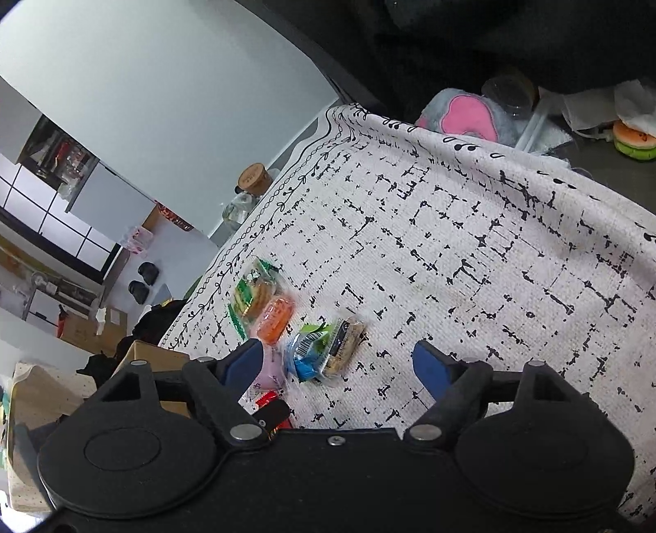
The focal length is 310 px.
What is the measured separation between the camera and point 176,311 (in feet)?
3.56

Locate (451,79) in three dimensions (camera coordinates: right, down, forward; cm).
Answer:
(11.5, -19.1, 24.9)

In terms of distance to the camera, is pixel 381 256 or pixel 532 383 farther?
pixel 381 256

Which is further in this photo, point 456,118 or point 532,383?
point 456,118

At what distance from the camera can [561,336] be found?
15.1 centimetres

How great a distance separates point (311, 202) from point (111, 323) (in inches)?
74.37

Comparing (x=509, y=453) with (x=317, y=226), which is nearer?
(x=509, y=453)

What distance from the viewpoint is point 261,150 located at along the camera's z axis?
127.1 centimetres

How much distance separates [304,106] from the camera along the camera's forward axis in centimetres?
125.3

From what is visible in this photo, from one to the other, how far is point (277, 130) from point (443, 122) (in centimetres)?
118.6

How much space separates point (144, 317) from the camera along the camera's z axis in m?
1.04

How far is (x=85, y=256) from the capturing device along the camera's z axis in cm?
231.6

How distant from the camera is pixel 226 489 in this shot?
0.04 meters

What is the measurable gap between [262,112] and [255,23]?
41.4cm

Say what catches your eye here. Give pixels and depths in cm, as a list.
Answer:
- blue-wrapped snack [305,354]: 24.1 cm

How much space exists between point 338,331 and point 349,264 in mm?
67

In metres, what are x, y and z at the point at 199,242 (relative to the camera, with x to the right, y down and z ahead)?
(-0.731, -0.145, 1.518)

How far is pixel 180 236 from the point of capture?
170.3 cm
